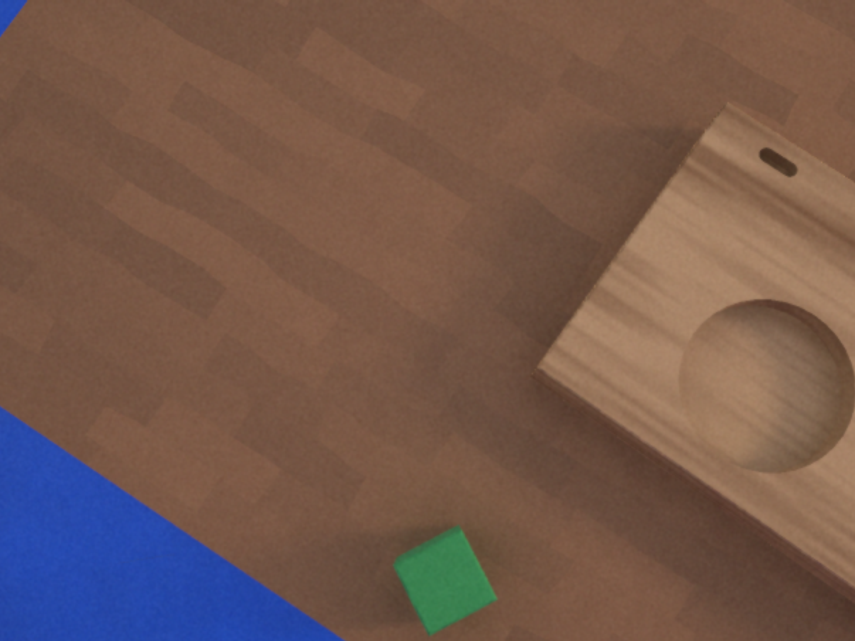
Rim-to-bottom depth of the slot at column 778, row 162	0.5 cm
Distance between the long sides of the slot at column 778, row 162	0.5 cm
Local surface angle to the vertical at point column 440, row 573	90 degrees
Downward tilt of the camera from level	78 degrees
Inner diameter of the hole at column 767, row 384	4.9 cm
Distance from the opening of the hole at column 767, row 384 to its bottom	0.8 cm
